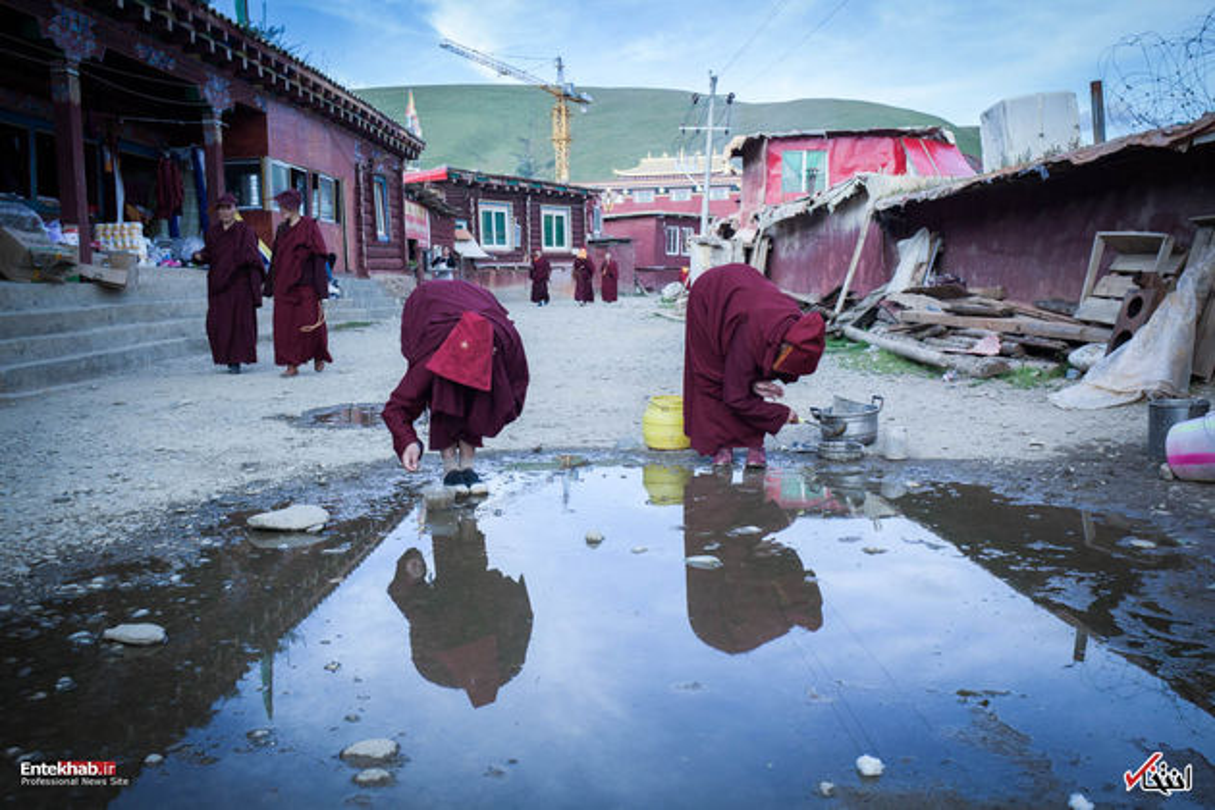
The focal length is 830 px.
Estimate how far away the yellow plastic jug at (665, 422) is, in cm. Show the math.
Endpoints: (665, 394), (665, 451)
True size ~ 33.8 cm
Apparent size = 451 - 394 = 57 px
Depth = focal length * true size / apparent size = 830 * 33.8 / 57 = 492.2 cm
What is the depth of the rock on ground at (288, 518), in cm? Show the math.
Endpoints: (248, 518), (330, 518)
True size ~ 34.1 cm
Apparent size = 330 - 248 = 82 px
Depth = focal length * true size / apparent size = 830 * 34.1 / 82 = 345.2 cm
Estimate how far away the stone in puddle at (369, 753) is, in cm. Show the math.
Endpoints: (339, 754), (400, 749)
True size ~ 13.5 cm
Apparent size = sqrt((400 - 339)**2 + (754 - 749)**2) = 61 px
Depth = focal length * true size / apparent size = 830 * 13.5 / 61 = 183.7 cm
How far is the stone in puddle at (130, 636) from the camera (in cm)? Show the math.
Endpoints: (101, 634), (167, 634)
True size ~ 18.7 cm
Apparent size = 167 - 101 = 66 px
Depth = focal length * true size / apparent size = 830 * 18.7 / 66 = 235.2 cm
